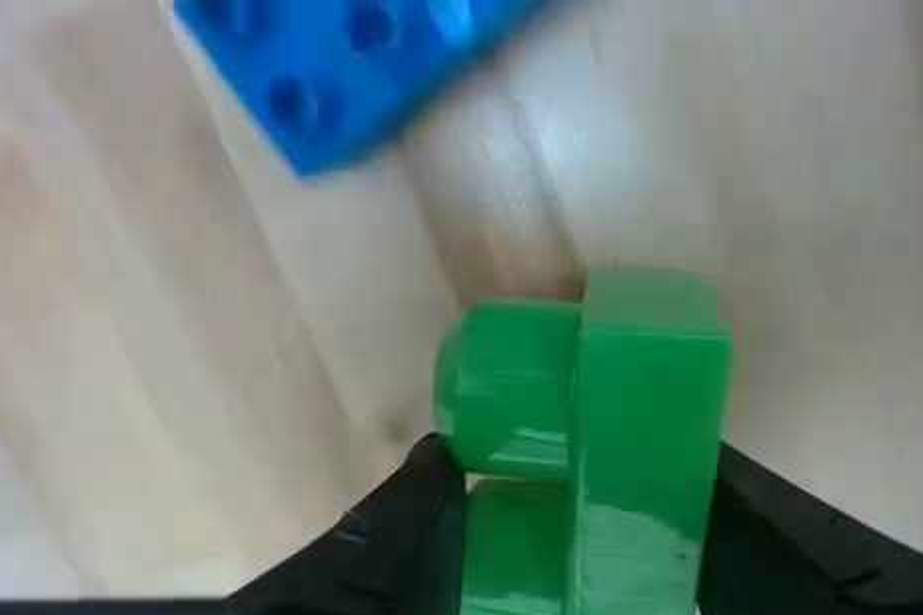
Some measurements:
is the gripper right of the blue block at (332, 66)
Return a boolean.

true

